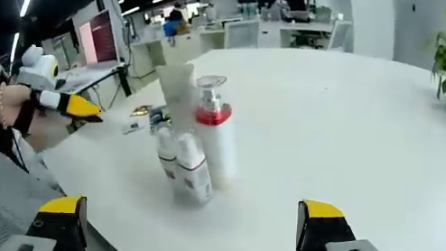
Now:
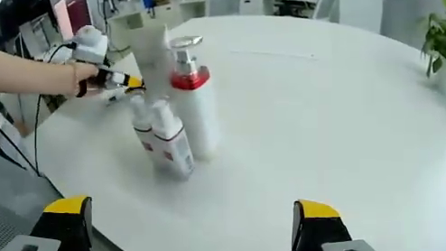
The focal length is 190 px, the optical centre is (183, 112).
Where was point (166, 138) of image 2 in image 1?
[189, 168]
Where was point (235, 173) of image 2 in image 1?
[249, 202]
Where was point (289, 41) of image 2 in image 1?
[305, 73]
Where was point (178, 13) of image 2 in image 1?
[197, 43]
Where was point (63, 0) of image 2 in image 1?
[88, 24]
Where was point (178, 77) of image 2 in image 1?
[203, 113]
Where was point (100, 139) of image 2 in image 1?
[121, 163]
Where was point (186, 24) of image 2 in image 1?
[206, 56]
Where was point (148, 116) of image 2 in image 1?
[173, 147]
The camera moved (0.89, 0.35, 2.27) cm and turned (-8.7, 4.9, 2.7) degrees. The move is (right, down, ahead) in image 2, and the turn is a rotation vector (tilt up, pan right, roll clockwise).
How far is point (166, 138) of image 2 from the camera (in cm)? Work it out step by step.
Same point in image 1: (189, 168)
Lens distortion: small
Corrected for the turn = (189, 168) rotated by (8.7, -4.9, -2.7) degrees = (175, 138)
Parallax in x = 175 - 166 = 9 px, too small to triangulate
Depth by eye ≈ 20.4 cm
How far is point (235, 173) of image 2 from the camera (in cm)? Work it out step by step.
Same point in image 1: (249, 202)
Lens distortion: too large to triangulate
Depth by eye ≈ 24.1 cm
